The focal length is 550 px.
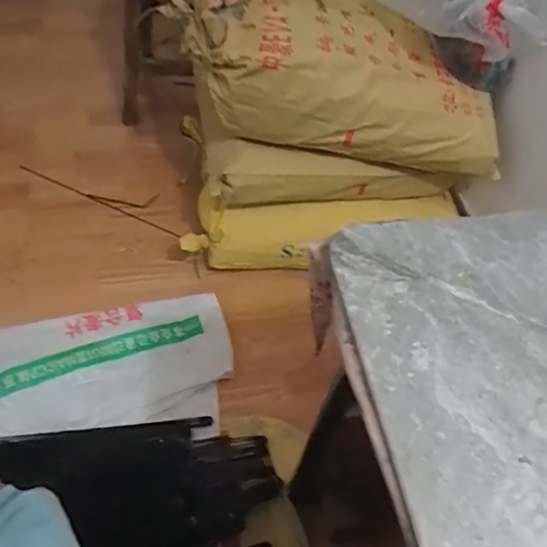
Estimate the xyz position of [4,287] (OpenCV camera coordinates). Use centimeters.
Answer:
(-64.4, 3.4, 132.4)

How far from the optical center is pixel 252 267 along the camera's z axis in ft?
4.53

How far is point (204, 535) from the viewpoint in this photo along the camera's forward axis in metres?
0.94

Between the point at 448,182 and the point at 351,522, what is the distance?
79.1 cm

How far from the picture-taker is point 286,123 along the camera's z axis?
1.11 metres

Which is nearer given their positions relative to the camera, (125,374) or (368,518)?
(368,518)

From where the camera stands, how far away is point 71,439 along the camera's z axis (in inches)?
41.38

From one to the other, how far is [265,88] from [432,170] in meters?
0.45

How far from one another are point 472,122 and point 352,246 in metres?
0.88

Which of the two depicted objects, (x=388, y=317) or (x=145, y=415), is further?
(x=145, y=415)

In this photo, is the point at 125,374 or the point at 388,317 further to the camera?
the point at 125,374

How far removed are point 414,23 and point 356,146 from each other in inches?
12.20

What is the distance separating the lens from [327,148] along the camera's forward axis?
47.02 inches

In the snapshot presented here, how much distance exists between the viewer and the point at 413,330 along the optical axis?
1.301 ft

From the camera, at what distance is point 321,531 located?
102.8cm

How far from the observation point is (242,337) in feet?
4.30

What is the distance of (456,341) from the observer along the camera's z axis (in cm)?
39.4

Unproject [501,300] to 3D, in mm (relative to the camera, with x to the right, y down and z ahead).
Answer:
(173, 20, 419)

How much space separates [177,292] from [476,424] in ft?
3.58

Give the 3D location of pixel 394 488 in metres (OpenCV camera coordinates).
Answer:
(0.072, 0.128, 0.331)

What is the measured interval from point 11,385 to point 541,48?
4.183ft

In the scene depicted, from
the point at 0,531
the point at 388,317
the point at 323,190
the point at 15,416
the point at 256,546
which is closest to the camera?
the point at 0,531

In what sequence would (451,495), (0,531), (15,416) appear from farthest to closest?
(15,416) > (451,495) > (0,531)
